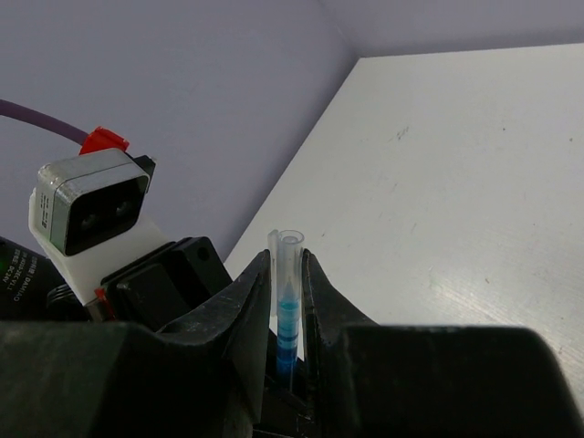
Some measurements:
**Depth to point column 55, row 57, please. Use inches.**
21.7 in.

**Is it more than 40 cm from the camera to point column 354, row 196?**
Yes.

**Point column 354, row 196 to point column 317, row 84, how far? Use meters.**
0.329 m.

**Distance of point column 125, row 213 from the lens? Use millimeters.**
185 mm.

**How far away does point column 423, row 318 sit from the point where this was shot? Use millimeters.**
435 mm.

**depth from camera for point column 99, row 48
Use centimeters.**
57.8 cm.

